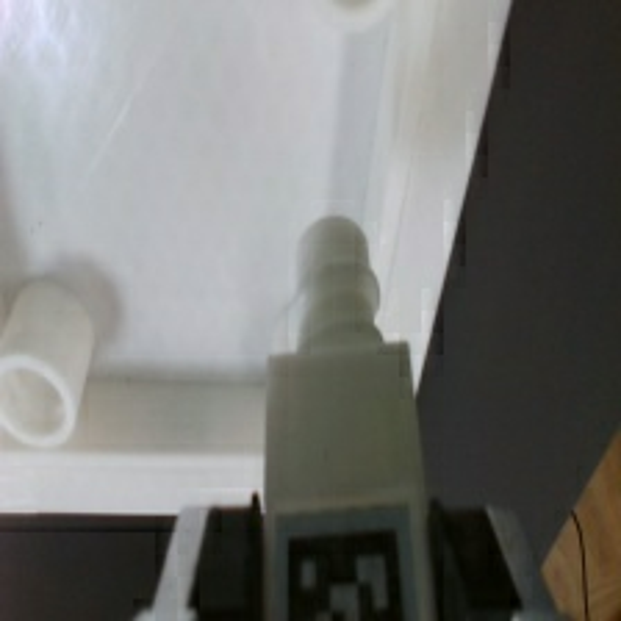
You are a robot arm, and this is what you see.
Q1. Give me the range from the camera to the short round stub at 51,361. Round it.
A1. 17 cm.

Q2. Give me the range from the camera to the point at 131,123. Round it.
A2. The camera is 16 cm from the point at 131,123.

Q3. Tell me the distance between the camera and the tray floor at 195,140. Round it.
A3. It's 17 cm away.

